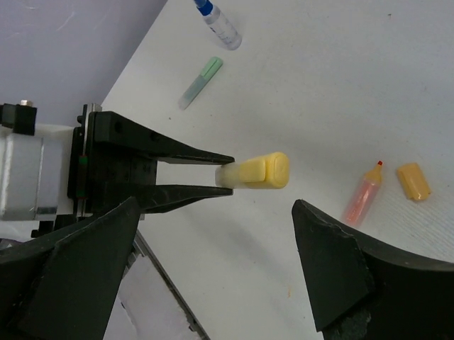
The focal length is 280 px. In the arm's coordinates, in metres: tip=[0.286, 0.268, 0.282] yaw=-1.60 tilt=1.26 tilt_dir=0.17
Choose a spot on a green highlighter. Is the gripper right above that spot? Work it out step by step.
Green highlighter: at (213, 65)
Spot straight below the gripper: (326, 241)
Offset right in the image ≈ -0.168 m
Offset up in the image ≈ 0.328 m
Image right, in the arm's axes = (cos(yaw), sin(yaw)) = (cos(-1.60), sin(-1.60)) = (-0.029, -1.000)
Image up, in the arm's axes = (-sin(yaw), cos(yaw)) = (1.000, -0.029)
Move = offset right × image right + offset up × image up = -0.168 × (-0.029, -1.000) + 0.328 × (1.000, -0.029) = (0.333, 0.158) m
Goal = tip + move = (0.286, 0.268) + (0.333, 0.158) = (0.619, 0.426) m
Length of the move = √(0.333² + 0.158²) = 0.369 m
Lined up (within 0.02 m)? 0.369 ≥ 0.02, so no
